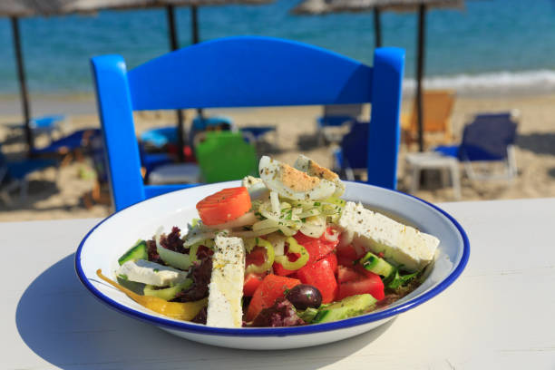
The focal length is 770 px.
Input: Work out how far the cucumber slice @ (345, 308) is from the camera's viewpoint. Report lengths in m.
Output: Estimated at 0.451 m.
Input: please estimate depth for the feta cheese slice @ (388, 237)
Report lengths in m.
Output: Roughly 0.502 m from the viewpoint.
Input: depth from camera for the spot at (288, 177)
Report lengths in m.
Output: Maybe 0.512 m.
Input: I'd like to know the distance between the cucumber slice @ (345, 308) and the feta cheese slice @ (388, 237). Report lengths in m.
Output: That's roughly 0.072 m.
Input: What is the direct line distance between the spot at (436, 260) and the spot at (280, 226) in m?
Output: Around 0.103 m.
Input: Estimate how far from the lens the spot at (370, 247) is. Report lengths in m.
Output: I'd estimate 0.508 m.
